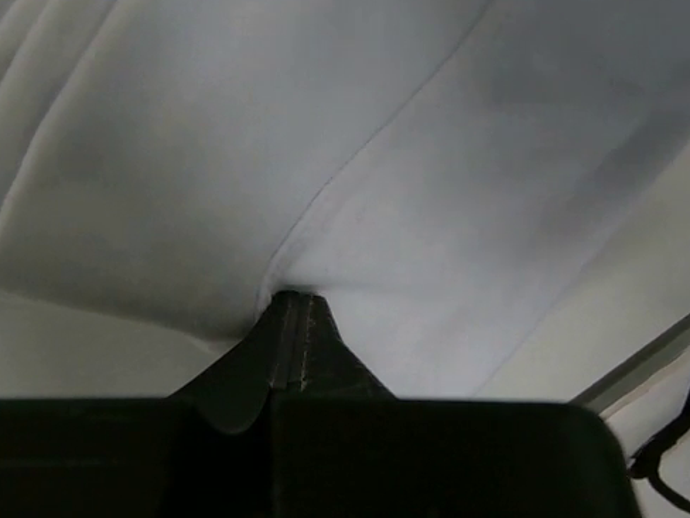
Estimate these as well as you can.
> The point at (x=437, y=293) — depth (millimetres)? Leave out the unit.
193
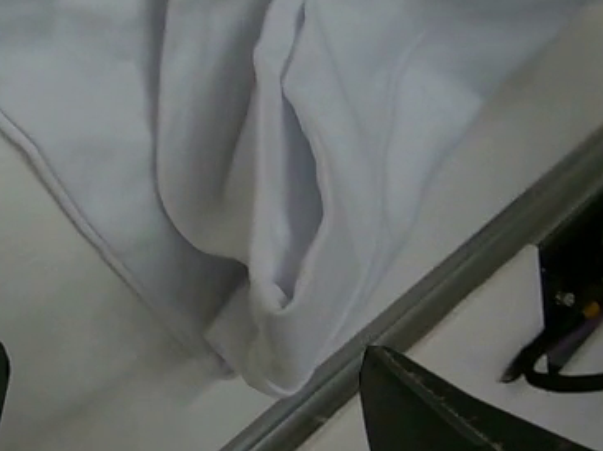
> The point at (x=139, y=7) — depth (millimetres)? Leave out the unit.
232
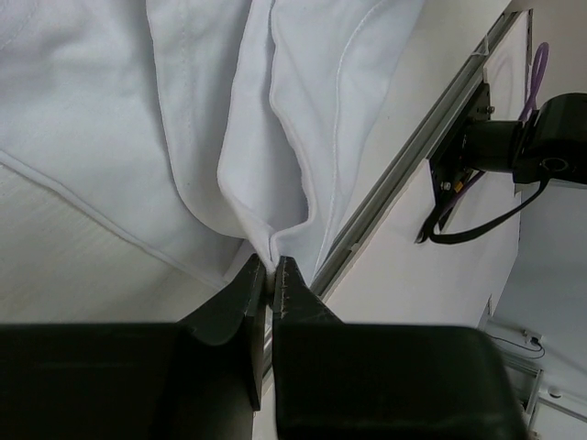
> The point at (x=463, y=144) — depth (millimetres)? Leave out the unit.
433
